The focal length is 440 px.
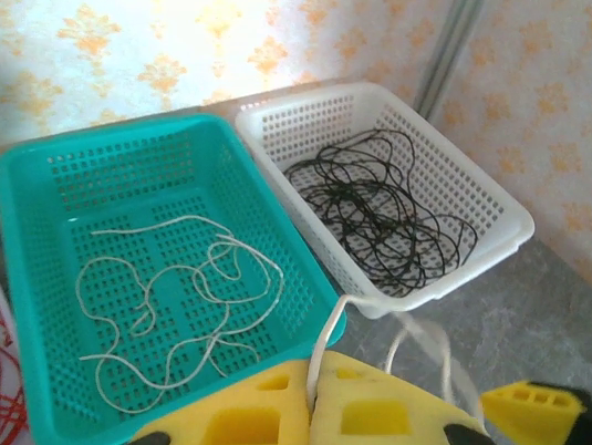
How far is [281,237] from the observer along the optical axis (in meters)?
0.47

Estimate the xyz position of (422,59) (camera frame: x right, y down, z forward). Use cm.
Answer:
(22.4, -29.0, 75.7)

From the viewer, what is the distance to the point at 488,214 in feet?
1.87

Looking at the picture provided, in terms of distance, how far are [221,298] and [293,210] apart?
0.437ft

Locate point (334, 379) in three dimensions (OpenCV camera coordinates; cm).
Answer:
(0.7, 2.8, 7.8)

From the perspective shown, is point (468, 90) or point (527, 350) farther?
point (468, 90)

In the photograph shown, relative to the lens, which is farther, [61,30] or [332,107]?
[332,107]

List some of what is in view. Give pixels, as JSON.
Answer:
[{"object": "cream-white cable", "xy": [321, 337]}]

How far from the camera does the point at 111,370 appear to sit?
447mm

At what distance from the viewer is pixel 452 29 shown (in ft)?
2.34

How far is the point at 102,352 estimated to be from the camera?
0.46 m

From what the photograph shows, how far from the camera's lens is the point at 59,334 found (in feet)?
1.35

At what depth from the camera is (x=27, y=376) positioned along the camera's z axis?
33.8 centimetres

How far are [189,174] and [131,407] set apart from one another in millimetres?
311

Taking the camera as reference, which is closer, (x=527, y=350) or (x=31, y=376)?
(x=31, y=376)

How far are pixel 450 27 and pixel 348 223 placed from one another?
1.290 ft

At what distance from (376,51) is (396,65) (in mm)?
65

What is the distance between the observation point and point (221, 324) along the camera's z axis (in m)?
0.49
